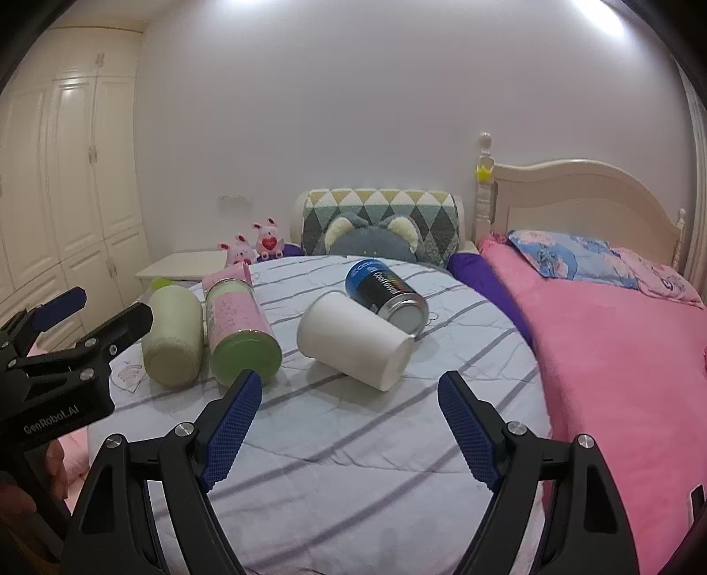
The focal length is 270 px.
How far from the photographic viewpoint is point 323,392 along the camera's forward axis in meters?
0.234

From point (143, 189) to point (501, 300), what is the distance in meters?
2.211

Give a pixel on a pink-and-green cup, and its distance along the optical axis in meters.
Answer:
(241,327), 0.217 meters

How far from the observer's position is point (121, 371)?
238 millimetres

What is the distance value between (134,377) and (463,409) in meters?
0.326

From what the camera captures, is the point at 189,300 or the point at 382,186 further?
the point at 382,186

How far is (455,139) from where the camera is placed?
100.3 cm

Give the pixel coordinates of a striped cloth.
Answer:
(354, 465)

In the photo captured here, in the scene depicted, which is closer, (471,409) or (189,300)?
(471,409)

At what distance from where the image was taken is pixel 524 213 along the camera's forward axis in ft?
3.428

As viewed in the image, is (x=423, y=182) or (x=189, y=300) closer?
(x=189, y=300)

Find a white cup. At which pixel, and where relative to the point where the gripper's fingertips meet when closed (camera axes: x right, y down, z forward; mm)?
[354,339], offset (3, -7, 92)

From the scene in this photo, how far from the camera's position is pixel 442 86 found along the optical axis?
884 mm

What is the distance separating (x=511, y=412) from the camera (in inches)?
7.47

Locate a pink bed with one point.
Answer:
(619, 354)

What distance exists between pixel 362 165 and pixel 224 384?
1.190 m

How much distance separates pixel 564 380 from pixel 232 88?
1797 millimetres

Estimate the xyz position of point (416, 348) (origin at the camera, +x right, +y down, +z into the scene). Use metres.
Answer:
(0.072, 0.049, 0.282)

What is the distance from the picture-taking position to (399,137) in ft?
3.470

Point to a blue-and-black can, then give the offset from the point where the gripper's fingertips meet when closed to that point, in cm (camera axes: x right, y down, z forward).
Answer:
(387, 290), offset (3.8, -4.9, 15.1)

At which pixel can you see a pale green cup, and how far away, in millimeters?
(172,336), 215 millimeters

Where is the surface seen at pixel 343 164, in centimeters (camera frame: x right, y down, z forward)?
(-2.8, -64.9, 117.3)

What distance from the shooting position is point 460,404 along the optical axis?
9.1 centimetres
